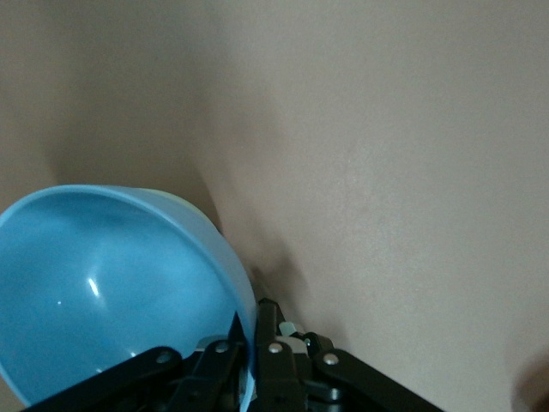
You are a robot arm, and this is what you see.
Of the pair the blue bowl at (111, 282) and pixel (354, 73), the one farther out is pixel (354, 73).
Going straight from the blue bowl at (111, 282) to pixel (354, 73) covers 213 mm.
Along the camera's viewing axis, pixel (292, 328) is 201 mm out.
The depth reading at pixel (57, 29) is 234 mm.
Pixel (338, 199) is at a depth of 272 mm.
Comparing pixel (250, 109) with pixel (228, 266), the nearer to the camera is pixel (228, 266).
